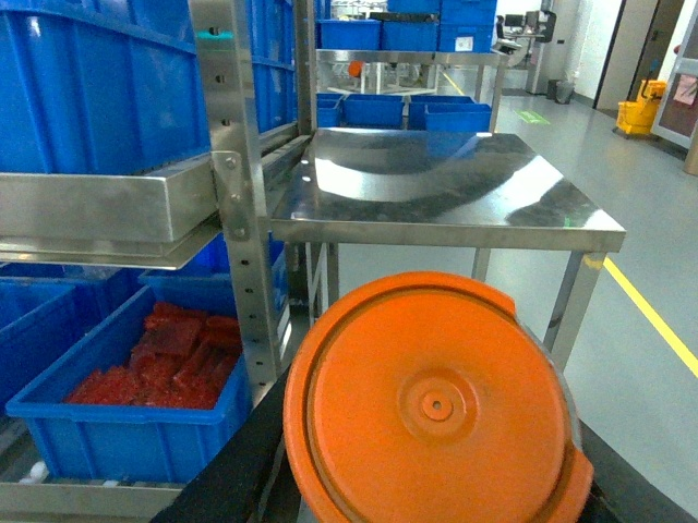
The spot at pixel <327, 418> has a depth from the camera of 65 millimetres.
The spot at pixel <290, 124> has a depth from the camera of 1115 millimetres.
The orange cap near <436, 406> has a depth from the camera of 66 millimetres.
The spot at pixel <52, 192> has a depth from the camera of 435 millimetres.
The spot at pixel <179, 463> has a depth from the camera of 739 millimetres.
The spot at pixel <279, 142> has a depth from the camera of 943 millimetres.
